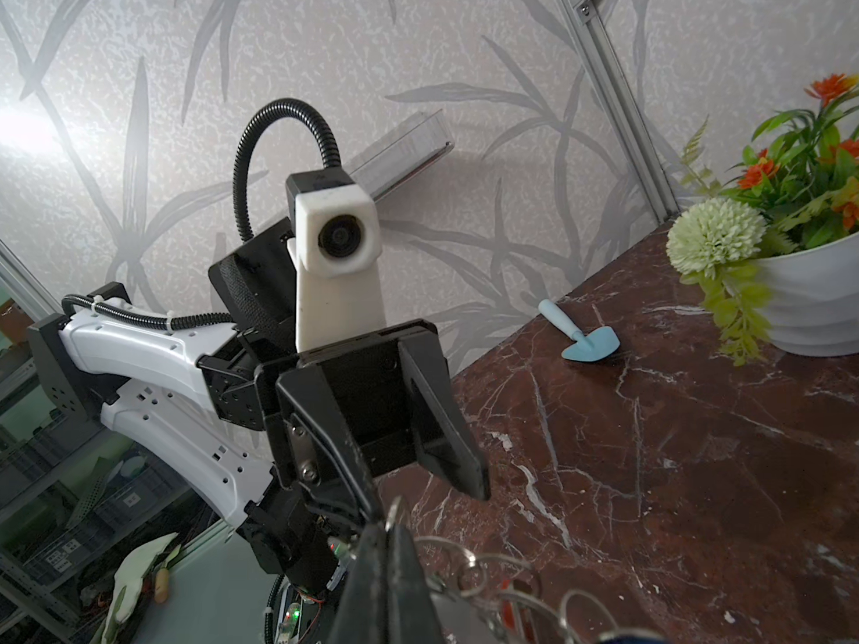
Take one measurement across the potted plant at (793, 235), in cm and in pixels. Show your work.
True span ≈ 19.8 cm
Opposite edges: (768, 118), (820, 355)
Span in pixels = √((820 - 768)² + (355 - 118)²) = 243 px
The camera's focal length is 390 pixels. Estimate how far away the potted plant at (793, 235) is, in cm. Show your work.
Distance = focal length · true span / span in pixels = 390 · 19.8 / 243 = 31.8 cm
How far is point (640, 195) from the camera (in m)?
0.756
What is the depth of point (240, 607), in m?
0.572
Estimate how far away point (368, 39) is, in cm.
65.9
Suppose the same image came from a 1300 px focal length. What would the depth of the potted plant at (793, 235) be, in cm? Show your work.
Distance = focal length · true span / span in pixels = 1300 · 19.8 / 243 = 105.9 cm
